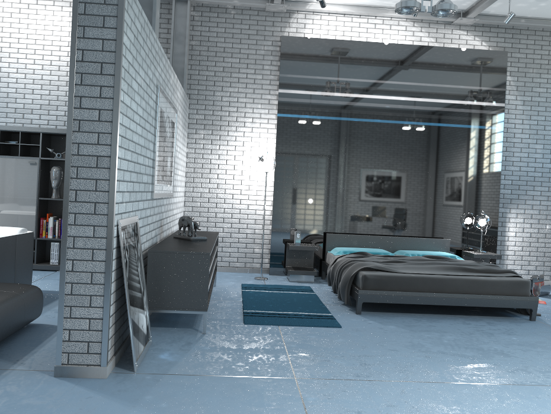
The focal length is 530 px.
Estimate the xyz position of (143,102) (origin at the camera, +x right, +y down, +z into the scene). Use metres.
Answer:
(-1.02, -0.80, 4.04)

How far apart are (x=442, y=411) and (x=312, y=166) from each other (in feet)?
16.4

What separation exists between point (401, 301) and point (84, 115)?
3.67 metres

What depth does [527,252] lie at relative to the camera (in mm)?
8140

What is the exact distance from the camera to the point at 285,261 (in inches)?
304

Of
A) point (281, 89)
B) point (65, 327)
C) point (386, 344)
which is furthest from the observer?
point (281, 89)

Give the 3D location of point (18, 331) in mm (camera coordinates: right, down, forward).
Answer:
(-2038, 989, 4152)

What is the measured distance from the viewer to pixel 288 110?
25.1 ft

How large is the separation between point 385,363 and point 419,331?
113 centimetres

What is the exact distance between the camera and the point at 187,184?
25.3 ft

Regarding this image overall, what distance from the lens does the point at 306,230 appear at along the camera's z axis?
772 cm

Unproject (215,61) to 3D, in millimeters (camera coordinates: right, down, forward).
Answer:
(-878, -2136, 7700)

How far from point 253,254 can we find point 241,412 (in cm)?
497

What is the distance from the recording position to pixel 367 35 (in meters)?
7.86

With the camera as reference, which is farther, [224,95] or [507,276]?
[224,95]

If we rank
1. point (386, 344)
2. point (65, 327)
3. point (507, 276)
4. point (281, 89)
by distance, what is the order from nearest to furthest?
point (65, 327) → point (386, 344) → point (507, 276) → point (281, 89)

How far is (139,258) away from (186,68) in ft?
13.7

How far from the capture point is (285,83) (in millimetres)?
7637

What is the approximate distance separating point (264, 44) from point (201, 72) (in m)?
1.02

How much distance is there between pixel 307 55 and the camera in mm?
7650

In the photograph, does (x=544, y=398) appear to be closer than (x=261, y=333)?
Yes

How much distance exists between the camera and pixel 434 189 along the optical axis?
785 cm

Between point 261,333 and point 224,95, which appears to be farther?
point 224,95
